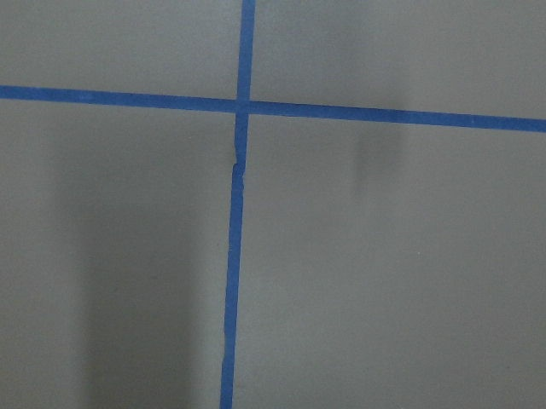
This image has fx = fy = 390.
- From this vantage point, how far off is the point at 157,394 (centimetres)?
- 32.0cm, roughly.
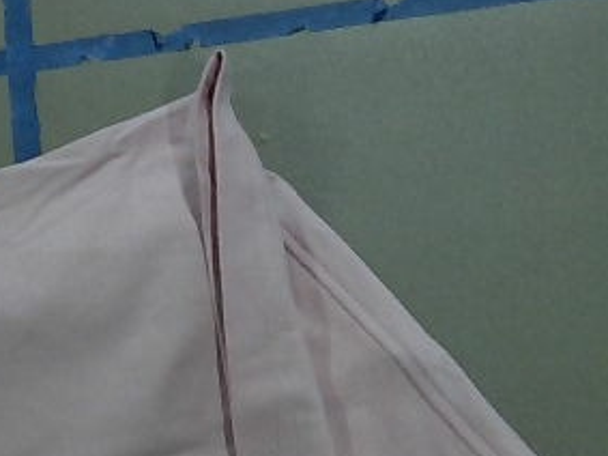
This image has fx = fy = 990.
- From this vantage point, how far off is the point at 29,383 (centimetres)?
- 30.4cm, roughly.
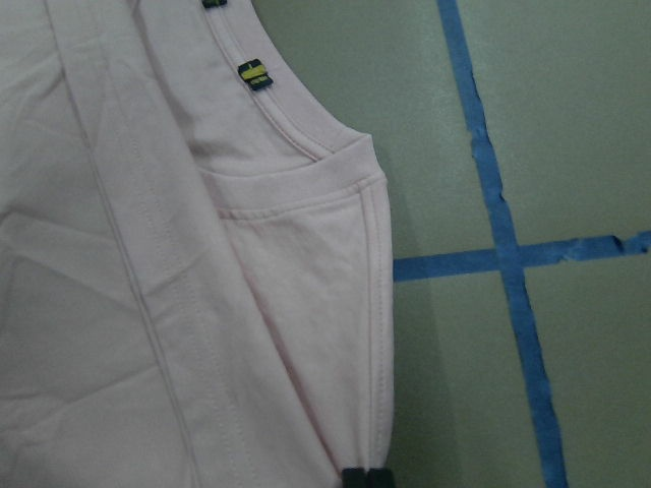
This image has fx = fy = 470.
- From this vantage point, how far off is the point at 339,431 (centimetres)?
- 17.7cm, roughly.
